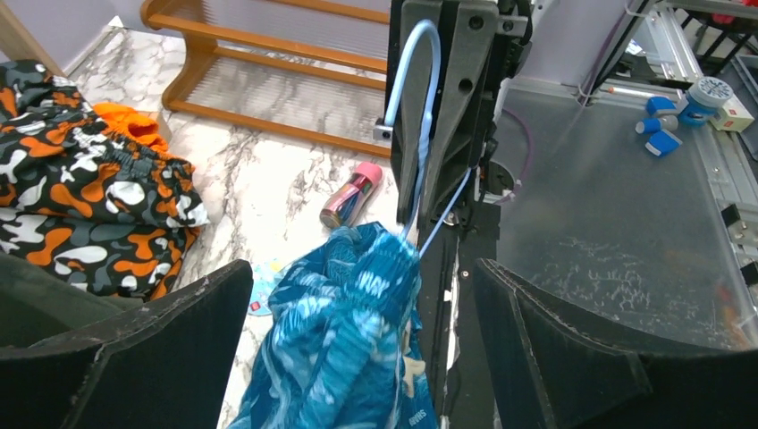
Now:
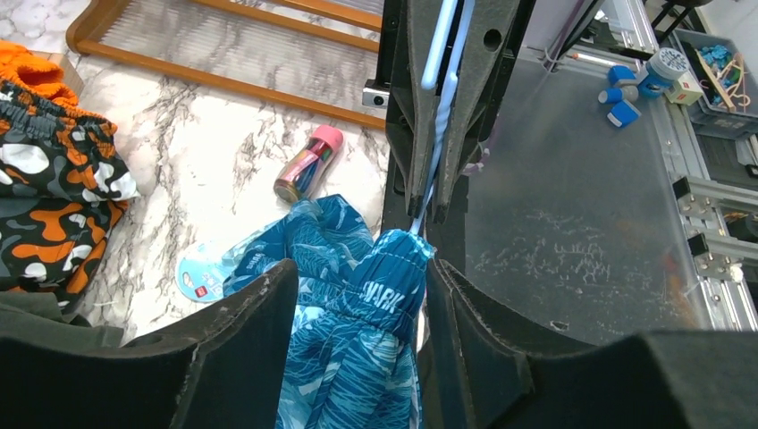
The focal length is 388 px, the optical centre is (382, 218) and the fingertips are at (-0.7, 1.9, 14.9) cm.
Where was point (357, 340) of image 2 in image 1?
[350, 316]
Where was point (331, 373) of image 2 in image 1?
[328, 340]
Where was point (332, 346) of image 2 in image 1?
[330, 321]
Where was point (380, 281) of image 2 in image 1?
[371, 272]
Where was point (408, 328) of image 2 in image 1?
[393, 311]
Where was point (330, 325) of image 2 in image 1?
[332, 308]
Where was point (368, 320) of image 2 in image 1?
[360, 302]
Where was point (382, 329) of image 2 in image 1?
[370, 308]
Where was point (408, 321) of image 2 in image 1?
[393, 305]
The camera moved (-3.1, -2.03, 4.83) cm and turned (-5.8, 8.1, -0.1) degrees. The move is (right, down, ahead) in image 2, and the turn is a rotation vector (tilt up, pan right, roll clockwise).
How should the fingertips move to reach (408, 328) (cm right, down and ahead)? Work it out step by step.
Match in image 1: (393, 311)
Lens distortion: small
With the camera's turn undone = (393, 311) rotated by (5.8, -8.1, 0.1) degrees = (338, 271)
Disparity in x = 338 - 408 = -70 px
Pixels from centre = 338 - 382 = -44 px
Depth = (focal length × move right - pixels from centre × move ahead) / disparity = (388 × (-3.1) - (-44) × 4.83) / (-70) = (-1202.8 - (-212.52)) / (-70) = -990.28 / (-70) = 14.1 cm
Right of the camera = (x - centre x) × depth / focal length = (408 - 382) × 14.1 / 388 = 0.9 cm
Down from the camera = (y - centre y) × depth / focal length = (328 - 218) × 14.1 / 388 = 4.0 cm
From the fingertips = (right, down, depth) - fingertips = (0.9, 4.0, 14.1) - (-0.7, 1.9, 14.9) = (1.6, 2.1, -0.8) cm
Would the fingertips close on that exact spot? yes
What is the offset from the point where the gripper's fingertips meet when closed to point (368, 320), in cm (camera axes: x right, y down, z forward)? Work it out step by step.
Match in image 1: (360, 302)
Lens distortion: small
With the camera's turn undone = (360, 302) rotated by (5.8, -8.1, 0.1) degrees = (305, 263)
Disparity in x = 305 - 368 = -63 px
Pixels from centre = 305 - 382 = -77 px
Depth = (focal length × move right - pixels from centre × move ahead) / disparity = (388 × (-3.1) - (-77) × 4.83) / (-63) = (-1202.8 - (-371.91)) / (-63) = -830.89 / (-63) = 13.2 cm
Right of the camera = (x - centre x) × depth / focal length = (368 - 382) × 13.2 / 388 = -0.5 cm
Down from the camera = (y - centre y) × depth / focal length = (320 - 218) × 13.2 / 388 = 3.5 cm
From the fingertips = (right, down, depth) - fingertips = (-0.5, 3.5, 13.2) - (-0.7, 1.9, 14.9) = (0.2, 1.6, -1.7) cm
Would the fingertips close on that exact spot? yes
